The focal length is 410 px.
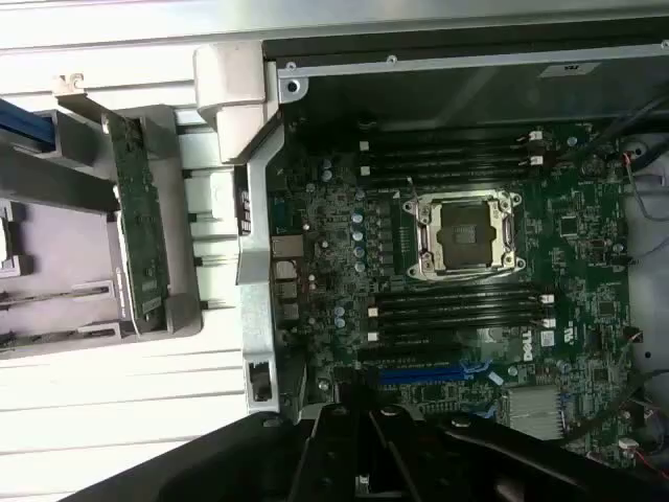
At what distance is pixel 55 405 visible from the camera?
0.37 metres

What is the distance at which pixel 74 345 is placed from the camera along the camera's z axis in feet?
1.16

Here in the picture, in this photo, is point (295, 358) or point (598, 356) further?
point (598, 356)

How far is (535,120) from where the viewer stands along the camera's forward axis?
349mm

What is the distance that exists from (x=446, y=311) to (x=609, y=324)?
0.15m

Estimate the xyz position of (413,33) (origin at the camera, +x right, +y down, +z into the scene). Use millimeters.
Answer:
(40, -110, 203)

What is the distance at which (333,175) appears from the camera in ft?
1.16

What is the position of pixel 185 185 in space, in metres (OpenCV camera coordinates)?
(-0.133, -0.064, 0.370)

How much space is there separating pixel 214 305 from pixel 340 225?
134mm

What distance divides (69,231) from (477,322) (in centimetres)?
36.6

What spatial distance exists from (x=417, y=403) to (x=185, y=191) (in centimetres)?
27.8

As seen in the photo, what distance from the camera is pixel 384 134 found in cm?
35.2

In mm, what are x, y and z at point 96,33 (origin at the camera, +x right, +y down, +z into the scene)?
(-213, -200, 366)

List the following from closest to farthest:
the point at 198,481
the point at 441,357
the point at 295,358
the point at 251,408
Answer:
the point at 198,481 → the point at 251,408 → the point at 295,358 → the point at 441,357

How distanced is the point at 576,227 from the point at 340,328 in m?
0.22

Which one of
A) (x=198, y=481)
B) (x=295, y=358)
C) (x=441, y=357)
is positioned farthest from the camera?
(x=441, y=357)

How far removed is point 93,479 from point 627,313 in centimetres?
50.4

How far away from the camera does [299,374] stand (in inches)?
12.36

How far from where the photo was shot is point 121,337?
343mm

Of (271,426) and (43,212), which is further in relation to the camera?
(43,212)

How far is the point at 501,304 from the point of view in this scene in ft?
1.16

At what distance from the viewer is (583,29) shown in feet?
0.67
